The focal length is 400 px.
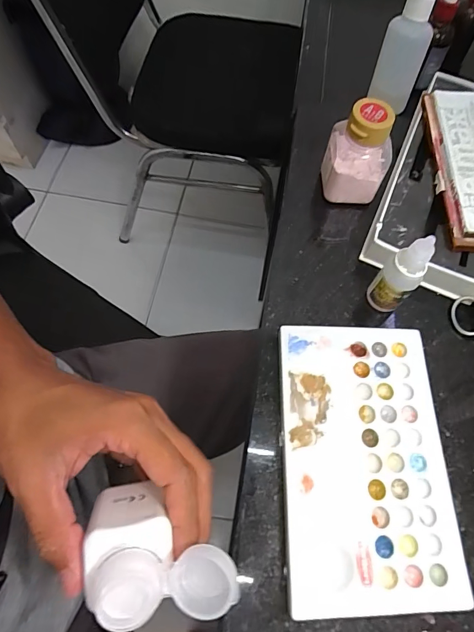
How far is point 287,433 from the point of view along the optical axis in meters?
0.230

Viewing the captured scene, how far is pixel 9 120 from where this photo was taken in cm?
115.4

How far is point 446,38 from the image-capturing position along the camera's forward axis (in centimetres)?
41.7

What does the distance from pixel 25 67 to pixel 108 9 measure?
0.266m

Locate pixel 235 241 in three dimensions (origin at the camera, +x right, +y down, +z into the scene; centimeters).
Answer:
(0.1, -22.8, 121.7)

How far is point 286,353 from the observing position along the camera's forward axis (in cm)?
25.0

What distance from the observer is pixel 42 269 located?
2.179 ft

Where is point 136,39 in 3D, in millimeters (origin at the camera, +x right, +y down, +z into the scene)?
(-273, -766, 1112)

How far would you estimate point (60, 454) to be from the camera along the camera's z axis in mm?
214

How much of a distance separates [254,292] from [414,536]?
1065mm

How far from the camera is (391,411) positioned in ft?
0.778

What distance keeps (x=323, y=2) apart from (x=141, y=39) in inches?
28.31

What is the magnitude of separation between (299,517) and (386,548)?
49 millimetres

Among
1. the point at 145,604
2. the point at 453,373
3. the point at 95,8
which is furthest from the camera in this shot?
the point at 95,8

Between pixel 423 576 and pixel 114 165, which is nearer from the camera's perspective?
pixel 423 576

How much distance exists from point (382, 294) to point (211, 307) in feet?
3.524

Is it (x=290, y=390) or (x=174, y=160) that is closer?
(x=290, y=390)

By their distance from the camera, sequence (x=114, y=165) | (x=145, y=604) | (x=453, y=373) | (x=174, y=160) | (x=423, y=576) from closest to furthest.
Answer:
(x=145, y=604), (x=423, y=576), (x=453, y=373), (x=174, y=160), (x=114, y=165)

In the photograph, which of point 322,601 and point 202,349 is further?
point 202,349

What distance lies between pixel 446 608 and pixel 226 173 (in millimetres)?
826

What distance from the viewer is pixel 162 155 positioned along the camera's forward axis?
2.807ft

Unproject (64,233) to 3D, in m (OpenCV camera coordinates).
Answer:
(-0.549, -0.267, 1.326)

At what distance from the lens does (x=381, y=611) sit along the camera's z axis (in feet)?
0.643
